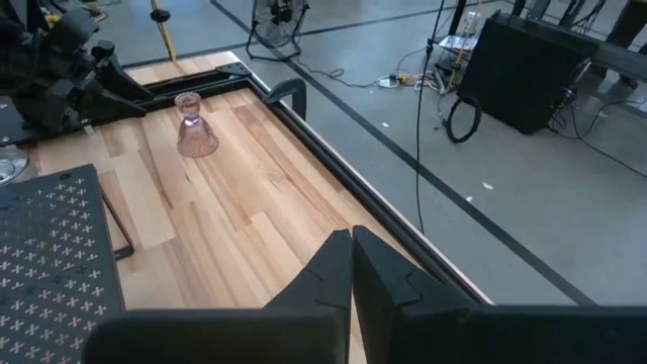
how far is the spot at pixel 379,186 from the spot at pixel 568,72 in real life
Roughly is fine. Answer: Taking depth into account, the spot at pixel 568,72 and the spot at pixel 379,186 are 1.3 m apart.
How far do you reckon the spot at pixel 93,178 is from the spot at pixel 468,106? Roughly is fine. Answer: The distance of the spot at pixel 93,178 from the spot at pixel 468,106 is about 2.5 m.
Report the point-to-point distance between the spot at pixel 85,225 and the spot at pixel 477,182. Roughly is fine. Answer: The real-world distance between the spot at pixel 85,225 and the spot at pixel 477,182 is approximately 1.9 m.
Guess how far the spot at pixel 178,38 is from the lens. Roughly is fine. Answer: The distance from the camera to the spot at pixel 178,38 is 2.9 m.
